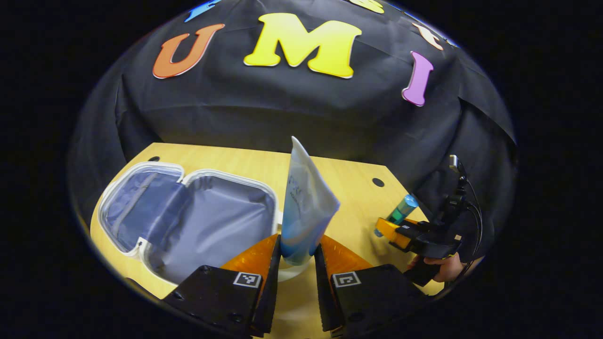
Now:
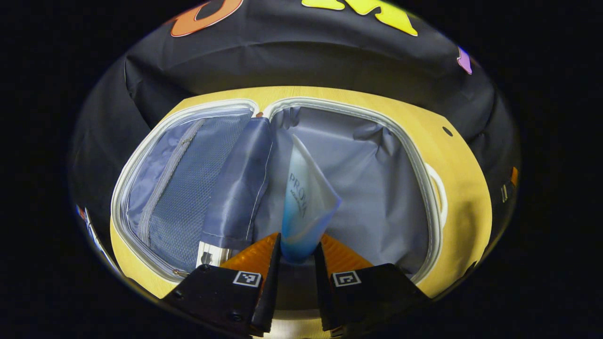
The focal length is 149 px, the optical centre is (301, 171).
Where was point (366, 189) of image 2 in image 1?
[244, 239]
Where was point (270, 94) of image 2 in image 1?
[210, 154]
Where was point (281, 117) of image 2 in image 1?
[199, 183]
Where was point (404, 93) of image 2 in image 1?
[333, 150]
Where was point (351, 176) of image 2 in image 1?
[235, 229]
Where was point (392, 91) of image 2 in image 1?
[320, 149]
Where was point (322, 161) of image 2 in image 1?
[218, 216]
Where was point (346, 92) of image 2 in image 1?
[272, 154]
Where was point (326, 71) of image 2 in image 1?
[256, 136]
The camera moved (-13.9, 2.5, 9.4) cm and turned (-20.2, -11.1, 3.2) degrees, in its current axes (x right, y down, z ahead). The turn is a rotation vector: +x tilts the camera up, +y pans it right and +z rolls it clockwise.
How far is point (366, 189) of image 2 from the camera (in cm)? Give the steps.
In image 1: (244, 239)
Lens distortion: too large to triangulate
Depth ≈ 19.3 cm
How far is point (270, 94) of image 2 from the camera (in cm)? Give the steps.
In image 1: (210, 154)
Lens distortion: too large to triangulate
Depth ≈ 32.9 cm
